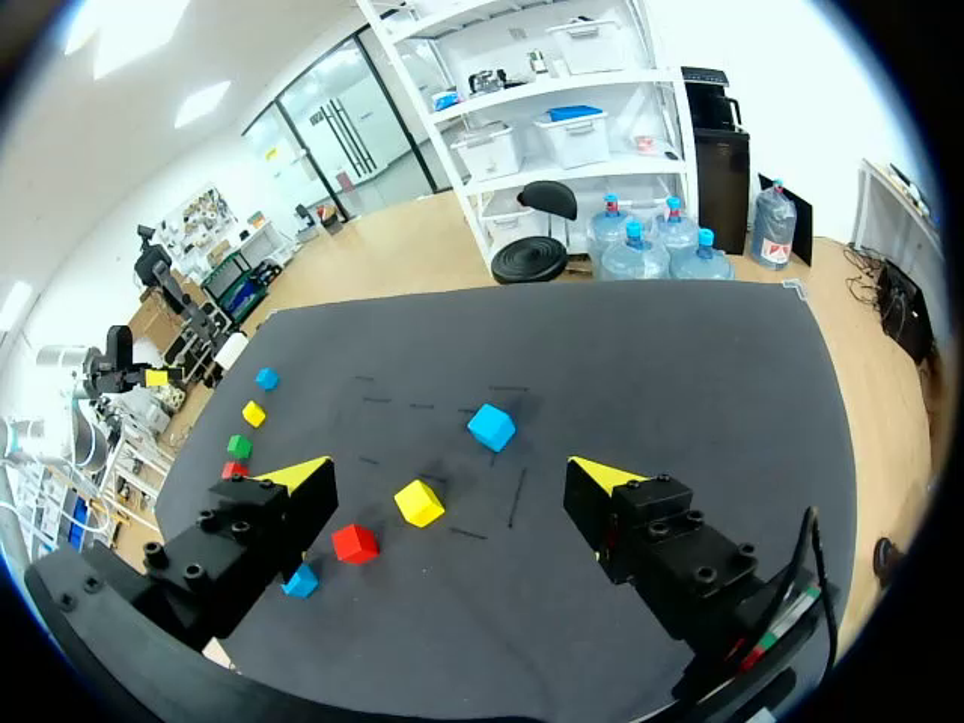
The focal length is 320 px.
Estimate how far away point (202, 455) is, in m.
0.491
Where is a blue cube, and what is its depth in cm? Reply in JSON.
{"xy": [493, 428], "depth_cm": 28.5}
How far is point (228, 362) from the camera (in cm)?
207.9
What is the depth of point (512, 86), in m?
1.052
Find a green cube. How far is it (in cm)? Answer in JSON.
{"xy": [238, 448], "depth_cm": 41.9}
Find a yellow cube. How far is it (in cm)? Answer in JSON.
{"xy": [416, 500], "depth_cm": 25.9}
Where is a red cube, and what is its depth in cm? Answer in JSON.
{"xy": [356, 546], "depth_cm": 24.4}
